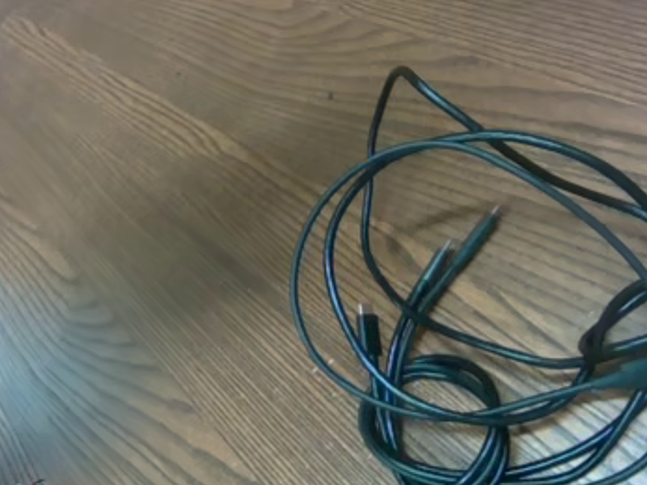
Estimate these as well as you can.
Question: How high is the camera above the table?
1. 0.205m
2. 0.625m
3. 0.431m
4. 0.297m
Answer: 4.

